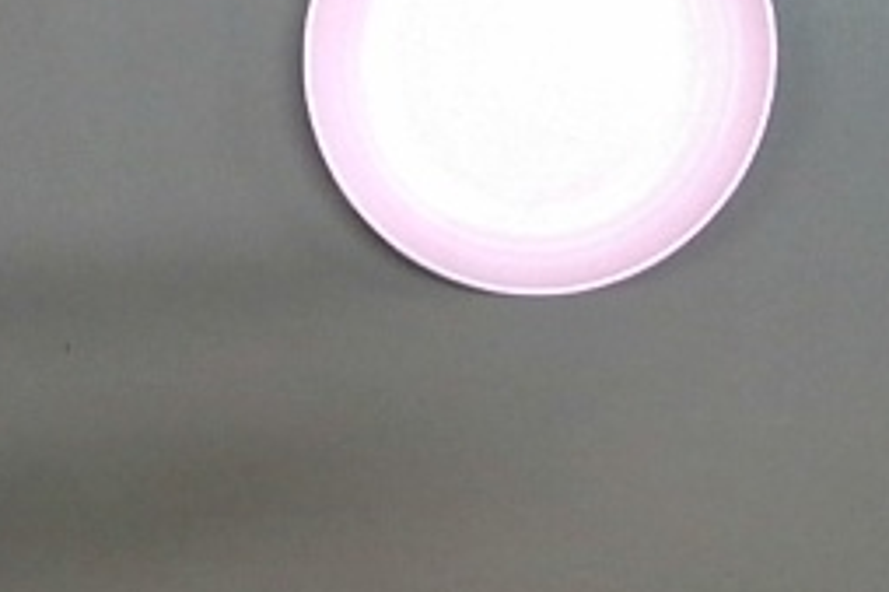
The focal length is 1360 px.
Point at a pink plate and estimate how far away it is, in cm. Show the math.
Location: (537, 61)
Endpoints: (306, 56), (775, 56)
Apparent size = 775 − 306 = 469 px
Real size ≈ 19.5 cm
Distance from the camera = focal length × real size ÷ apparent size = 1360 × 19.5 ÷ 469 = 56.5 cm
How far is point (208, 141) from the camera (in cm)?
58.8
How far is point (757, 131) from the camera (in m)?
0.566
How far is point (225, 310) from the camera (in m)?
0.600
